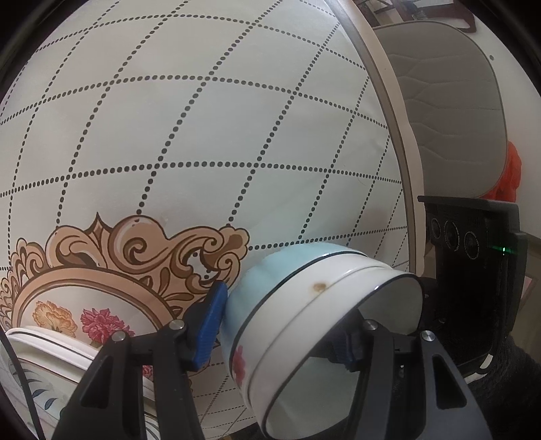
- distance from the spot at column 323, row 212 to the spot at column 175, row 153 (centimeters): 12.1
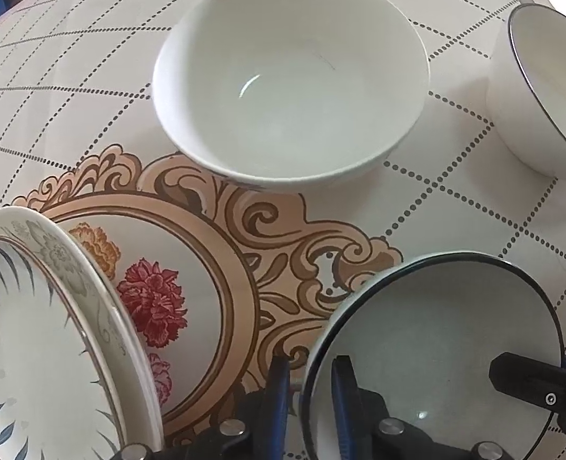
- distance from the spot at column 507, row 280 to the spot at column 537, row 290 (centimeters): 1.4
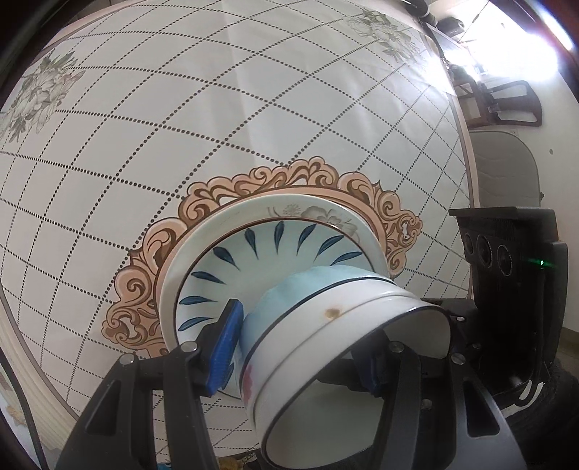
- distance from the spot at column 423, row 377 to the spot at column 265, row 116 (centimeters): 22.6
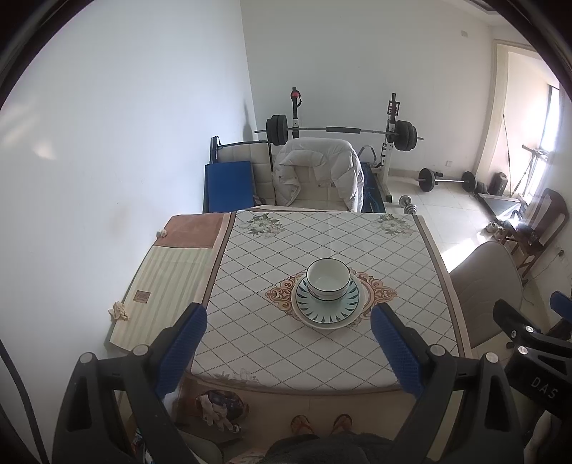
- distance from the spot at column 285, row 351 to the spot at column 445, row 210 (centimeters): 241.2
